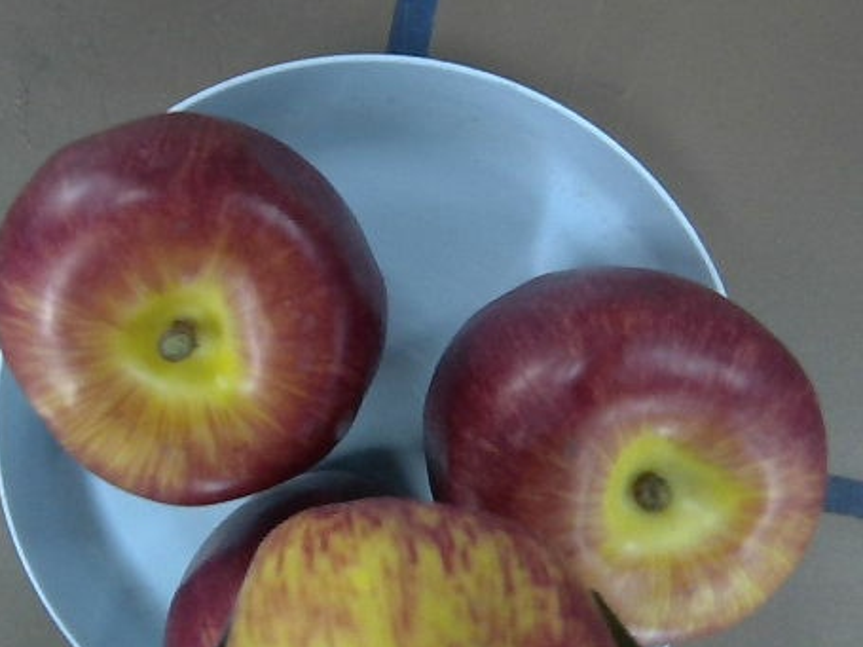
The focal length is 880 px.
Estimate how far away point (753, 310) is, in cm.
22.7
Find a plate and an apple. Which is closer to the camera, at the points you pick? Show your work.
Plate: pixel (477, 184), depth ~ 21.6 cm
Apple: pixel (190, 298), depth ~ 15.9 cm
Comparison: 15.9 < 21.6
Closer to the camera: apple
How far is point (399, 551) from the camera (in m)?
0.121
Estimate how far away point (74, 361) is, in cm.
16.1
